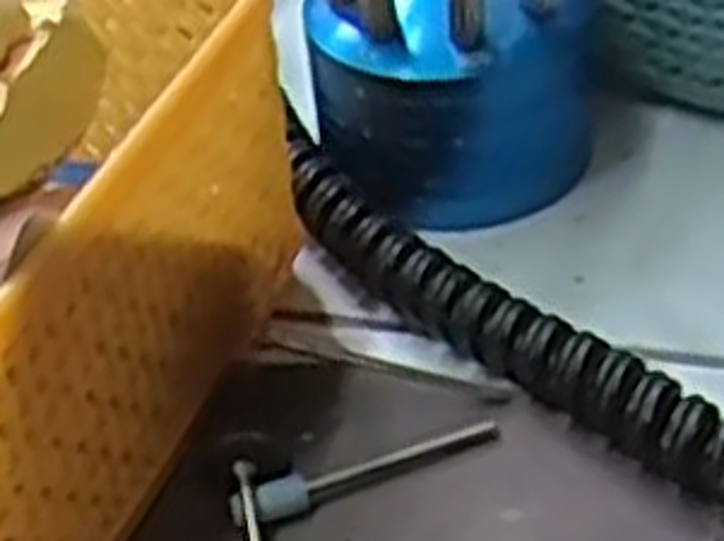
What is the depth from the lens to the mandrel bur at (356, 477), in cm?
27.6
